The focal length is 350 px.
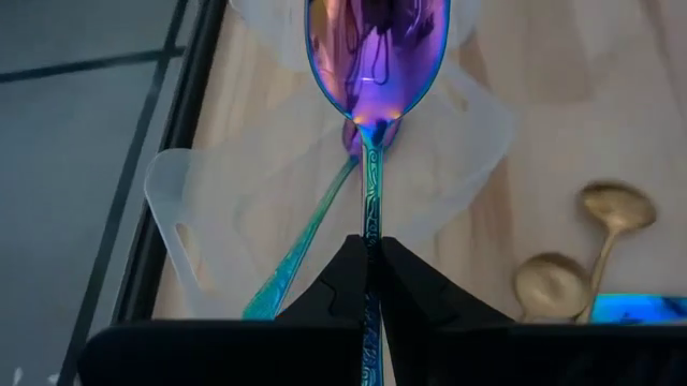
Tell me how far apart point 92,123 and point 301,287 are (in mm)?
1923

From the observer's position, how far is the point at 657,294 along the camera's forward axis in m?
0.201

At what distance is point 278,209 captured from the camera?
0.932 ft

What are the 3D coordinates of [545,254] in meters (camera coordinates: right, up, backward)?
(0.121, -0.035, -0.208)

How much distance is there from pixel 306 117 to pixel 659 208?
26.3cm

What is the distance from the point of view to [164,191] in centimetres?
22.4

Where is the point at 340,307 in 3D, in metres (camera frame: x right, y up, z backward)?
(-0.001, -0.020, -0.063)

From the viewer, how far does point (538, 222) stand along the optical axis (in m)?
0.232

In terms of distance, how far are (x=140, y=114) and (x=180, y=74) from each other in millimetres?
1536

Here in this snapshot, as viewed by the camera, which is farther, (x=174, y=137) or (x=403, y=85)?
(x=174, y=137)

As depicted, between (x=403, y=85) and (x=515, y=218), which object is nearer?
(x=403, y=85)

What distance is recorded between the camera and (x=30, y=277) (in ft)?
4.638

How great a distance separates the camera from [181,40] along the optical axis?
1751 millimetres

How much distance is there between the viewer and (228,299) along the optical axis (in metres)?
0.267

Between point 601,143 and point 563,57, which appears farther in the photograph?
point 563,57

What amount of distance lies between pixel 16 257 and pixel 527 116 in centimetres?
199.5

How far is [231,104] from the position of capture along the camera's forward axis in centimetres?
33.8

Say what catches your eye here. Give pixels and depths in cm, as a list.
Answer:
- iridescent blue-purple spoon [374,64]: 10.4 cm
- teal handle [306,241]: 23.5 cm
